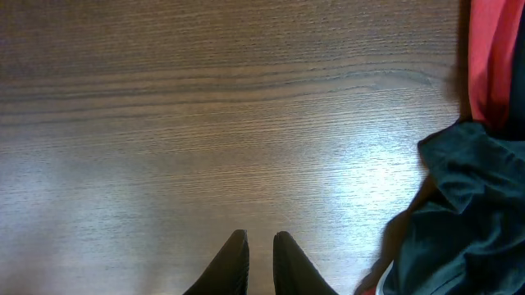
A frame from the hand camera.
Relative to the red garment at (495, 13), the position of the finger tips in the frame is lower.
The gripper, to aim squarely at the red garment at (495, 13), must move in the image up.
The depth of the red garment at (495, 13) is 185mm.
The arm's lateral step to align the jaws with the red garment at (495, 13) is 164mm to the right.
